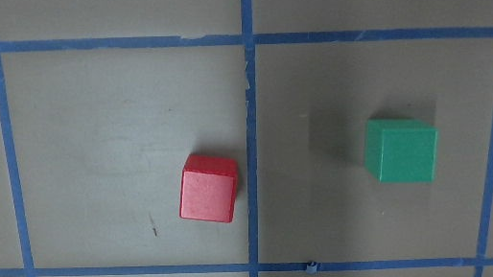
Prompt: Would a 90 mm slot accommodate the green block located at 401,145 widthwise?
a: No
b: Yes
Response: b

Prompt: Tell me how far it is between the green block located at 401,145 and the red block located at 209,178.
a: 79 mm
b: 170 mm
c: 37 mm
Response: b

Prompt: For a two-finger grasp, how wide is the red block located at 209,178?
a: 107 mm
b: 49 mm
c: 23 mm
Response: b

